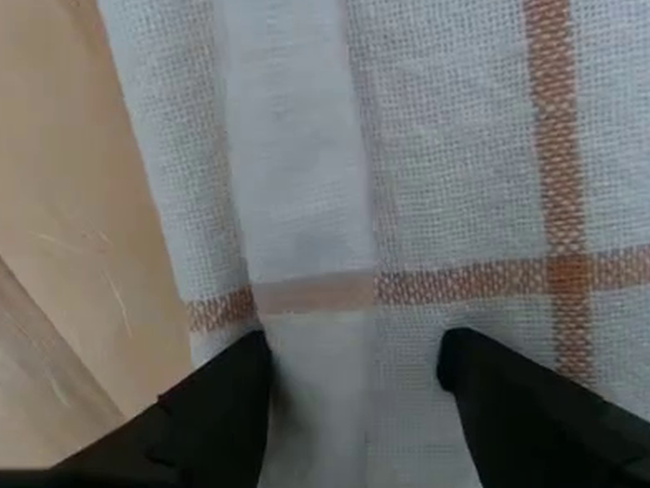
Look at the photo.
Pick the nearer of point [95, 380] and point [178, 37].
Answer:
point [178, 37]
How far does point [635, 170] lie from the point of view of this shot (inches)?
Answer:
3.7
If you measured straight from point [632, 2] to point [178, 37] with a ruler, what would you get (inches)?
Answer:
3.0
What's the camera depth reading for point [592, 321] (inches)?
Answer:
4.0
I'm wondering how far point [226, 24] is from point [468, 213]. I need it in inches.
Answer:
2.2
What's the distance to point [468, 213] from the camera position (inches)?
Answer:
3.9
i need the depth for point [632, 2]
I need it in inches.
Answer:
3.5
